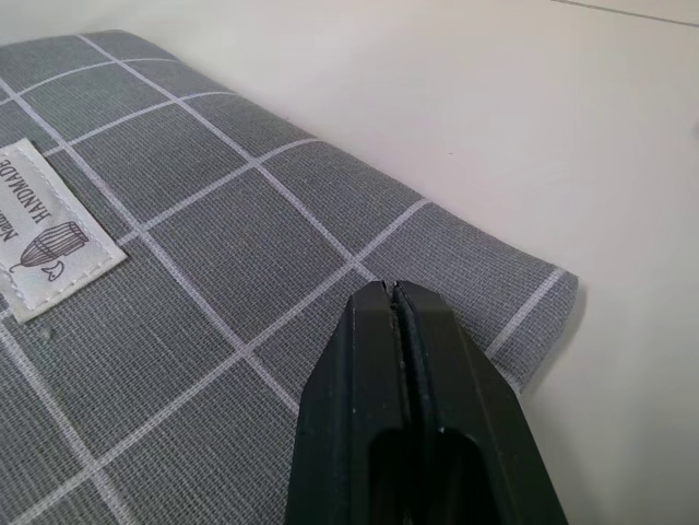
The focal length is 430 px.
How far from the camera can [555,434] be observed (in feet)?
0.311

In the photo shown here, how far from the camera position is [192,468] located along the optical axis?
0.083 metres

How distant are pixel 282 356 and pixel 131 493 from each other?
0.038 metres

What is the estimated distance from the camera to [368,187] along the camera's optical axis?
126mm

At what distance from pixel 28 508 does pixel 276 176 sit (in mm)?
92

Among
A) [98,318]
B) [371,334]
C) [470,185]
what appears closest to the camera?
[371,334]

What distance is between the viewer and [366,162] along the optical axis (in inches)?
5.77

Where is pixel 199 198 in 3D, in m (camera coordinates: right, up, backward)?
(-0.040, 0.017, -0.119)

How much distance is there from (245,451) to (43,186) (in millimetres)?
101

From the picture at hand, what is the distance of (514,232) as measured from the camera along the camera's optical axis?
0.409 feet

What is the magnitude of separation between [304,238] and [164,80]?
0.090m

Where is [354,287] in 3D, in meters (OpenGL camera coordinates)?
(0.002, -0.006, -0.105)

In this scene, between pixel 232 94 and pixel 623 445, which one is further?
pixel 232 94

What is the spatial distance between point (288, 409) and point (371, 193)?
6.5 centimetres

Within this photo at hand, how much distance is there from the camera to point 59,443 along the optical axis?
8.7cm

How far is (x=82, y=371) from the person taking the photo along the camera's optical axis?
0.310 feet

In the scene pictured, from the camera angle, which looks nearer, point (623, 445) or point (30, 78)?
point (623, 445)

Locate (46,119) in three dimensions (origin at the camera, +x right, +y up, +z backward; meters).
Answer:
(-0.097, 0.046, -0.139)

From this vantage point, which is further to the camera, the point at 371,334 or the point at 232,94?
the point at 232,94

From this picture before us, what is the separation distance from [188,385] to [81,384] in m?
0.025

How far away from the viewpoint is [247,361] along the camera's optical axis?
3.68 inches

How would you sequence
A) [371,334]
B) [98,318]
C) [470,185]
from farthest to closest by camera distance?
[470,185]
[98,318]
[371,334]

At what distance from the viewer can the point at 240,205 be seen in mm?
117
